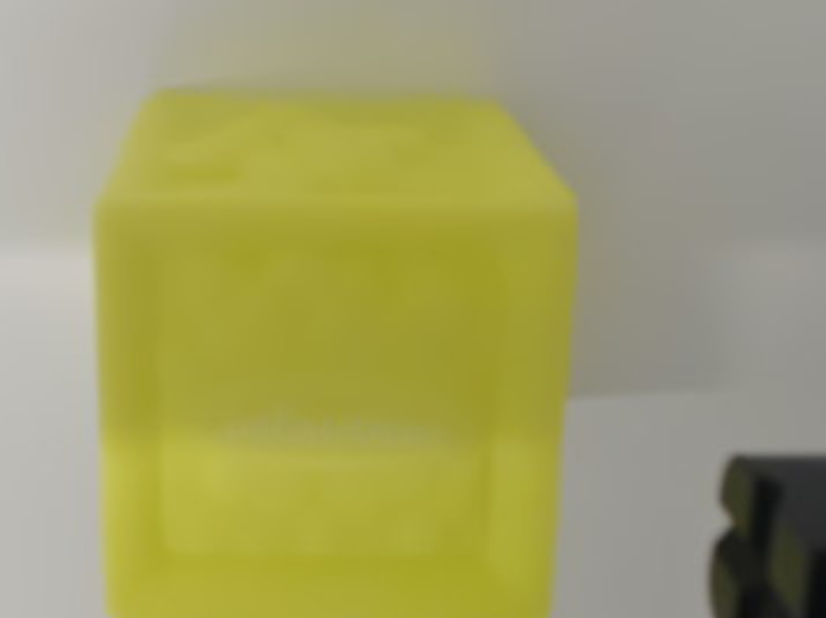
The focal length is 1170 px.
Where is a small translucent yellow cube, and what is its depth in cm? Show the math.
Location: (334, 276)
Endpoints: (100, 357), (565, 367)
Span in the image = √((565 - 100)² + (367 - 357)²) = 465 px
Real span ≈ 5.3 cm
Distance from the camera = focal length × real span / span in the image = 1170 × 5.3 / 465 = 13.3 cm
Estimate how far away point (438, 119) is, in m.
0.167
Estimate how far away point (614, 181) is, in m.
0.179
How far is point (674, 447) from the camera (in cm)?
19.1
